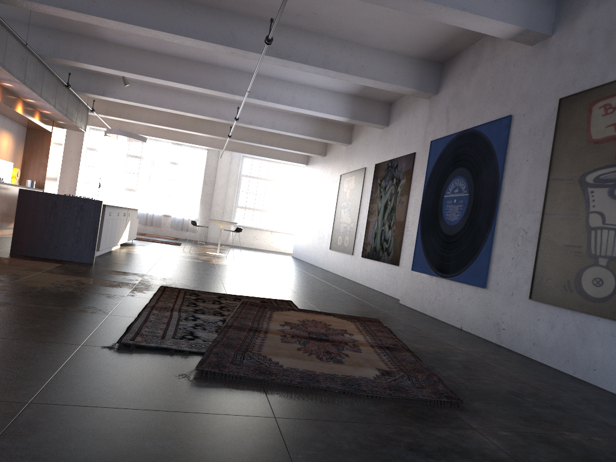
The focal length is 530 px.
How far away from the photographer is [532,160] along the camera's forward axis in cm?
589

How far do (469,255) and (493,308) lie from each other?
3.02 ft

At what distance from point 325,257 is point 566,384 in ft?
36.1

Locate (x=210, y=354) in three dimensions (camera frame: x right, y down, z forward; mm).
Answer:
(-797, 738, 3530)

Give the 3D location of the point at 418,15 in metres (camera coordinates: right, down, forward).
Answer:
(0.96, -2.49, 5.84)

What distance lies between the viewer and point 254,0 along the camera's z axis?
23.9 ft

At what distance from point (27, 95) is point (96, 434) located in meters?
9.78

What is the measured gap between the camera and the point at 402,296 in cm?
885

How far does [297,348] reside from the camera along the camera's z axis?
414 centimetres

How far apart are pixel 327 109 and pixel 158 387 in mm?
9118

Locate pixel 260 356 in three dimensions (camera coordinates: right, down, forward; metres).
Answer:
(-0.48, 0.78, 3.66)

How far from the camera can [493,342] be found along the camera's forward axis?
6103 millimetres

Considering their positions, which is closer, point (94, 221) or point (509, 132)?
point (509, 132)

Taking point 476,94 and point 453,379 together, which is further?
point 476,94

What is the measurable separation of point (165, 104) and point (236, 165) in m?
8.82

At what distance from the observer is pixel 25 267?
658cm

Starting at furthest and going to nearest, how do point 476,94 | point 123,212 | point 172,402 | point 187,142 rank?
point 187,142 > point 123,212 > point 476,94 > point 172,402

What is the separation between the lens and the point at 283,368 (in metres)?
3.47

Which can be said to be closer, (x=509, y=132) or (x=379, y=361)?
(x=379, y=361)

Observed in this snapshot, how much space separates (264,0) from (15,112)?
20.6ft

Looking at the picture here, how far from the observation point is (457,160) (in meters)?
7.60

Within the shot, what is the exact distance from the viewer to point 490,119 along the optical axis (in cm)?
689

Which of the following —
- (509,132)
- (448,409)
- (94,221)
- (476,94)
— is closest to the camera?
(448,409)
